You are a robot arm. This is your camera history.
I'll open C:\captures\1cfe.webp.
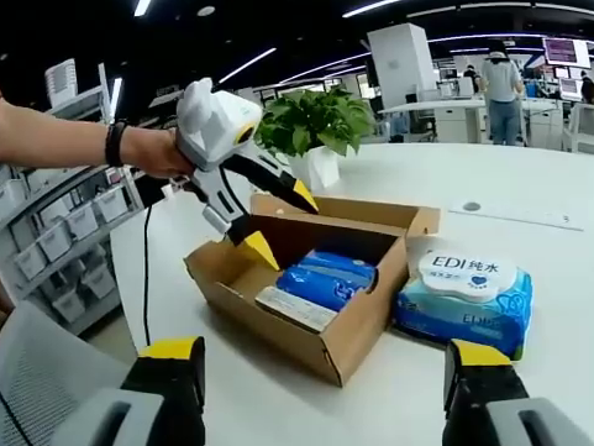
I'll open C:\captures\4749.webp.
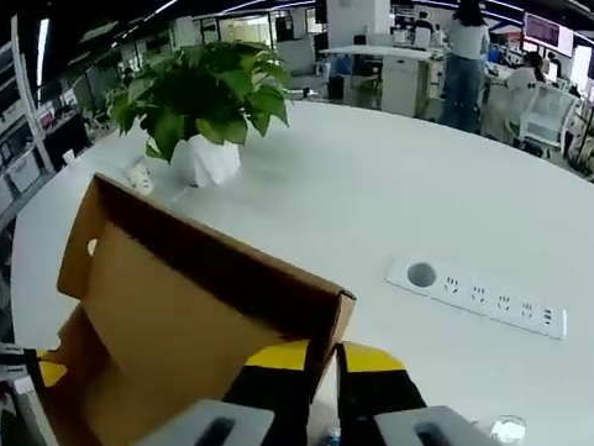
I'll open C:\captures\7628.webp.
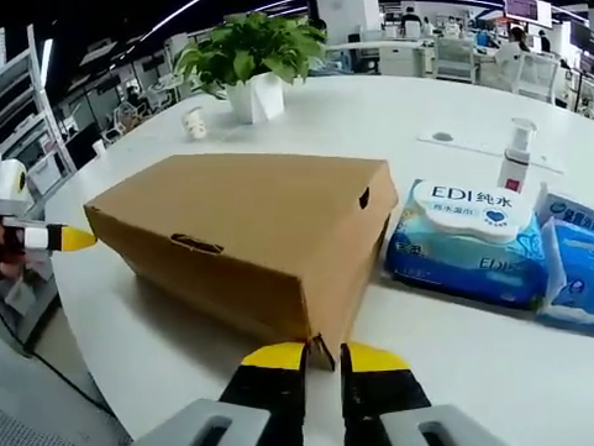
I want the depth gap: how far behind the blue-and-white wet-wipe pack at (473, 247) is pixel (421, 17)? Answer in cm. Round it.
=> 367 centimetres.
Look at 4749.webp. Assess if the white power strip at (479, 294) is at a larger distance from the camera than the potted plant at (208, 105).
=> No.
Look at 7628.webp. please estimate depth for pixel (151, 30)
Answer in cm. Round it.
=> 398 centimetres.
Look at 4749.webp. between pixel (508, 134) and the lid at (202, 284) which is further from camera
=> Pixel (508, 134).
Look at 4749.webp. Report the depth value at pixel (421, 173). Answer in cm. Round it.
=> 49 centimetres.
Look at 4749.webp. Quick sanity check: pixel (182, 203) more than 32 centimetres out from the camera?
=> Yes.
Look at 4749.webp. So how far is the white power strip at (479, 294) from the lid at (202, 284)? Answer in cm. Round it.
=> 33 centimetres.
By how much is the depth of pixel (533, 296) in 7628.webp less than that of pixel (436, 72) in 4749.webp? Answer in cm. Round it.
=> 220 centimetres.
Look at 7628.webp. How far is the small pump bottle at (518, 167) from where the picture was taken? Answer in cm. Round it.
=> 19 centimetres.
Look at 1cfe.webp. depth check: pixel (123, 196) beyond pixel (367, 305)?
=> Yes.
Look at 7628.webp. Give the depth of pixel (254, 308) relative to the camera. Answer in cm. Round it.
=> 12 centimetres.
